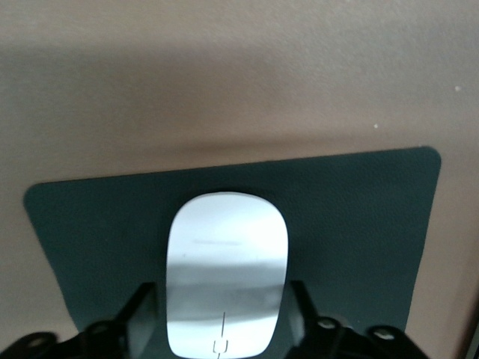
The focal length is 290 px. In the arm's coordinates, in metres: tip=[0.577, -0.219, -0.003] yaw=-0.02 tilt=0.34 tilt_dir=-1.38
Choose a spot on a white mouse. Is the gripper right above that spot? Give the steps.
White mouse: pixel (227, 269)
Spot straight below the gripper: (223, 292)
Error right in the image ≈ 0.002 m
Error up in the image ≈ 0.025 m
Image right, in the arm's axes = (cos(yaw), sin(yaw)) = (cos(-0.02), sin(-0.02)) = (1.000, -0.020)
Image up, in the arm's axes = (-sin(yaw), cos(yaw)) = (0.020, 1.000)
Move = error right × image right + error up × image up = 0.002 × (1.000, -0.020) + 0.025 × (0.020, 1.000) = (0.003, 0.025) m
Target = tip + move = (0.577, -0.219) + (0.003, 0.025) = (0.580, -0.194) m
Distance to move = √(0.003² + 0.025²) = 0.025 m
Lined up (within 0.02 m)? 0.025 ≥ 0.02, so no
